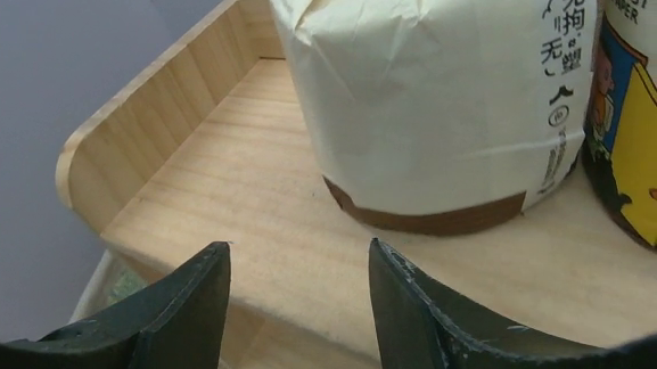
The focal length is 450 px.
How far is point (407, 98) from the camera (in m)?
0.141
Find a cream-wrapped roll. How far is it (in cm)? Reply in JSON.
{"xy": [435, 32], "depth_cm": 12.4}
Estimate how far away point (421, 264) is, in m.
0.194
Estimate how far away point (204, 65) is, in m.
0.316
